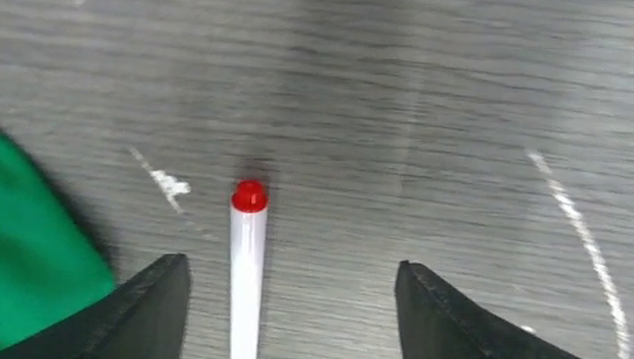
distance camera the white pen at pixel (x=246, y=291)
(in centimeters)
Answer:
17.8 cm.
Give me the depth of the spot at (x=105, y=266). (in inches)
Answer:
6.8 in.
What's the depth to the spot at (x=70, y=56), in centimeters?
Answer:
14.9 cm.
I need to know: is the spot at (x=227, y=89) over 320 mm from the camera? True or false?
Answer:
False.
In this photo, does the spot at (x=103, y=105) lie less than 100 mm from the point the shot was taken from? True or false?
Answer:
False.
